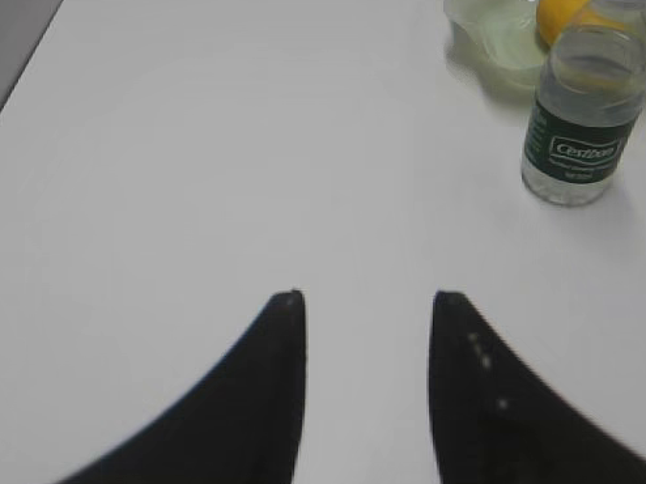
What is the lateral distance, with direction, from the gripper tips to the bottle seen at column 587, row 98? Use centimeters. 14cm to the right
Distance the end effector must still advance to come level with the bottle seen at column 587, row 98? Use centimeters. About 27cm
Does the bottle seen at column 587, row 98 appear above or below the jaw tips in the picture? Above
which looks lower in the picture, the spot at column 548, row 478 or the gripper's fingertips The spot at column 548, row 478
